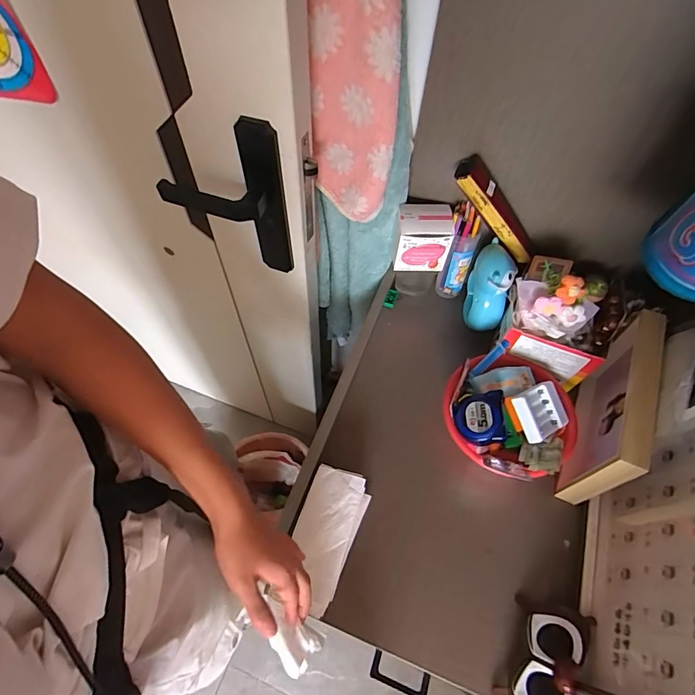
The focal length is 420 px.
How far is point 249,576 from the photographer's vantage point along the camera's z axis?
37.4 cm

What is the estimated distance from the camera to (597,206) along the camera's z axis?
562mm

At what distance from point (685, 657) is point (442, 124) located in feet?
2.00

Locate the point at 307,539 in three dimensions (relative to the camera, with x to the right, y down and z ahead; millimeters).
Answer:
(-49, 232, 502)

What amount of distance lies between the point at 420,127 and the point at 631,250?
13.08 inches

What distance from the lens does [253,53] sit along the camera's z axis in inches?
14.53

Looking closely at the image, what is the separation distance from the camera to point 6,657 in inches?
8.61

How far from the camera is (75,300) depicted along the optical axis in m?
0.32

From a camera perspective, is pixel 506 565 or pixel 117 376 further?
pixel 506 565

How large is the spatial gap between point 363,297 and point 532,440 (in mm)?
363

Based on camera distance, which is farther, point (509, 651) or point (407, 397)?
point (407, 397)

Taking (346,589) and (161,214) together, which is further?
(161,214)

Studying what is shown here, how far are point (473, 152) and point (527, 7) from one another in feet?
0.51

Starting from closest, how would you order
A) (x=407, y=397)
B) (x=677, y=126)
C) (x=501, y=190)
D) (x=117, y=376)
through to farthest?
(x=117, y=376), (x=677, y=126), (x=501, y=190), (x=407, y=397)

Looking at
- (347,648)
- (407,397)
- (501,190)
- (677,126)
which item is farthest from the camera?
(347,648)

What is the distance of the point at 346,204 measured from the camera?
583mm

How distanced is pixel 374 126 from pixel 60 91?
0.38 meters

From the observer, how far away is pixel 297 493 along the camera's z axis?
0.54 meters

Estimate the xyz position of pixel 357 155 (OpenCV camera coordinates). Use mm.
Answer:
(12, -243, 525)

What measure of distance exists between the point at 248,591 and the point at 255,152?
0.45 m

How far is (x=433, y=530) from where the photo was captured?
55.5 centimetres

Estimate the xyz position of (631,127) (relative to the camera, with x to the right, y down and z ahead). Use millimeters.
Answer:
(332, -257, 498)

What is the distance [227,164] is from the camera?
1.623ft
